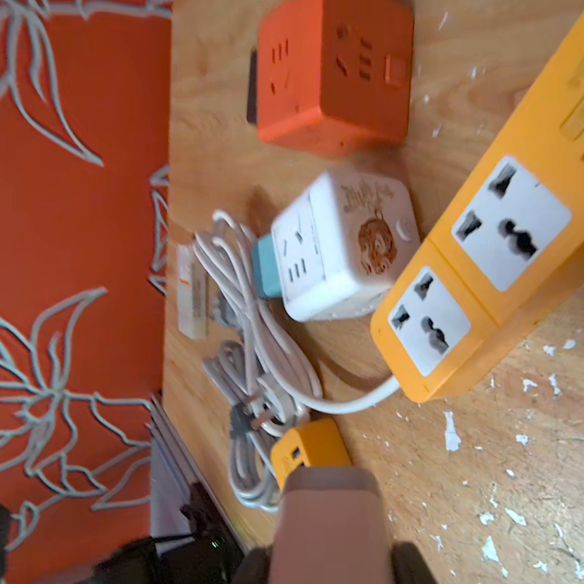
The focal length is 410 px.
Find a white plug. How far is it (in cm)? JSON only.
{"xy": [346, 241], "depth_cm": 18.4}
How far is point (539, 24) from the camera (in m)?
0.164
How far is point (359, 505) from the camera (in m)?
0.091
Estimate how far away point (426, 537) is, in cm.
22.7
